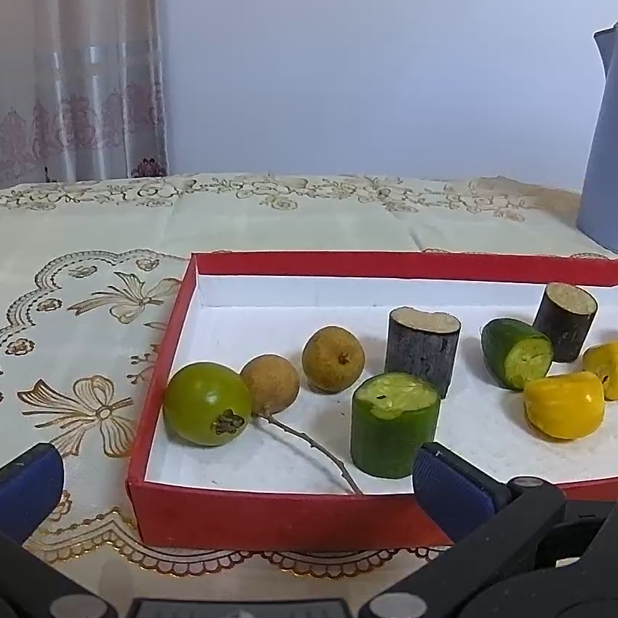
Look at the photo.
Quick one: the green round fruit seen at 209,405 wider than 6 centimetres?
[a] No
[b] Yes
[a]
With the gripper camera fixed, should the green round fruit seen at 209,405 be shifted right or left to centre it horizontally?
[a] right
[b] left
[a]
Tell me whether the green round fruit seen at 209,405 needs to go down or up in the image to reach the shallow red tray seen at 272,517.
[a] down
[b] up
[a]
